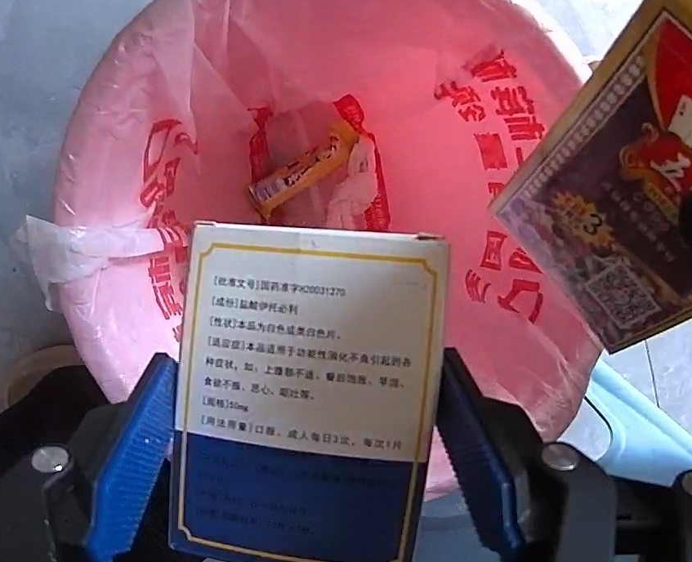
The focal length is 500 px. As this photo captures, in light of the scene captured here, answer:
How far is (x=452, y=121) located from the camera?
0.308 m

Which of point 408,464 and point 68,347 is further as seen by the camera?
point 68,347

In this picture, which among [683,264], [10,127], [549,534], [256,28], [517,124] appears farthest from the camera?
[10,127]

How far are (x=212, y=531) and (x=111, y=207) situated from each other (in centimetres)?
14.8

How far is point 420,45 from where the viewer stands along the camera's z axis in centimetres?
25.4

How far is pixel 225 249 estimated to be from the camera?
114 millimetres

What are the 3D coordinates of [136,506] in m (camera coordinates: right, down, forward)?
(-0.039, 0.044, 0.083)

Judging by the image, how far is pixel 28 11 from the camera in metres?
0.375

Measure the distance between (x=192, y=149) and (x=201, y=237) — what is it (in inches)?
7.98

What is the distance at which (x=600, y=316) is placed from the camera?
5.04 inches

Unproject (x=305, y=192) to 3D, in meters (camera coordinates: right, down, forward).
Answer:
(-0.035, -0.078, 0.435)

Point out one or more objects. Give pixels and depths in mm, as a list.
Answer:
- small yellow wrapper (304, 174): 418 mm
- white-and-blue medicine box (308, 398): 110 mm
- pink-lined trash bin (112, 169): 195 mm

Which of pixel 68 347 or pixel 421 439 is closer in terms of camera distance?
pixel 421 439

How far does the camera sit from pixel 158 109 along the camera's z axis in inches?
8.50

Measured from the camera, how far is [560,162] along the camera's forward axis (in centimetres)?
10.7

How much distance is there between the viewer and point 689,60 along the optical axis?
2.69 inches

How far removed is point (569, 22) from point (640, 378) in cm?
45.3

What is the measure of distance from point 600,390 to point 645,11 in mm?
436
